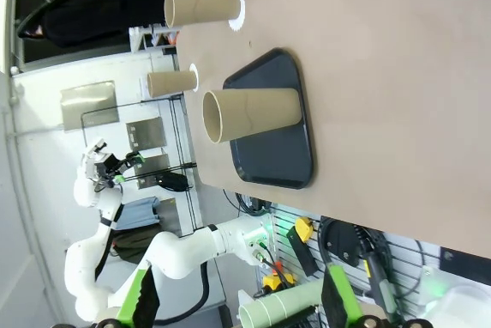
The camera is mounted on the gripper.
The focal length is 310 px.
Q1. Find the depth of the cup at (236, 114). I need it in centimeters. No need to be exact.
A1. 46 cm

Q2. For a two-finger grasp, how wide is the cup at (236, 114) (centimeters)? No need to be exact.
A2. 7 cm

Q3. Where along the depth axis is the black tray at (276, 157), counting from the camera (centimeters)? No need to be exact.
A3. 64 cm

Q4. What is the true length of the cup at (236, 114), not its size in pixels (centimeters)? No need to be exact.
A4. 17 cm

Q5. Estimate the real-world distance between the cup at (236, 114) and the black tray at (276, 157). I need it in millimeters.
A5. 210 mm

